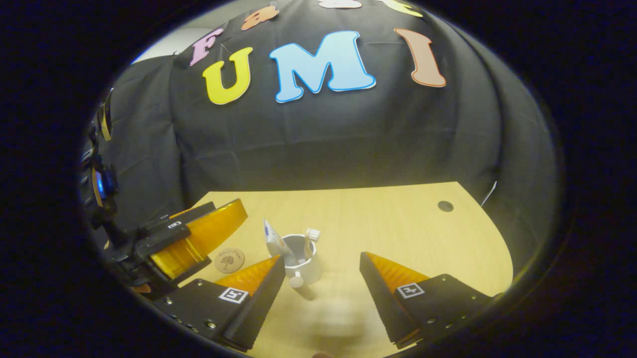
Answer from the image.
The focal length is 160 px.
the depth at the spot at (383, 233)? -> About 33.6 centimeters.
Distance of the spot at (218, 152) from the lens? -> Estimated at 67.9 centimeters.
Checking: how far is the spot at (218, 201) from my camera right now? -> 57.9 centimeters.
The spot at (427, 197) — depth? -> That's 41.7 centimeters.
